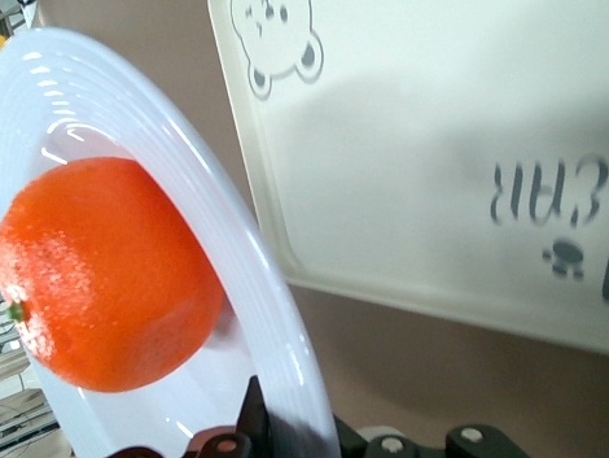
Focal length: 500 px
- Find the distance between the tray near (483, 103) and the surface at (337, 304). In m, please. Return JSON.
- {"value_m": 0.214}
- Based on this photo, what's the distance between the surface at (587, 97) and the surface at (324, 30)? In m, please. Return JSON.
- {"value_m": 0.177}
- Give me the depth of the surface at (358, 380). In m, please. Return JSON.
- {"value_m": 0.414}
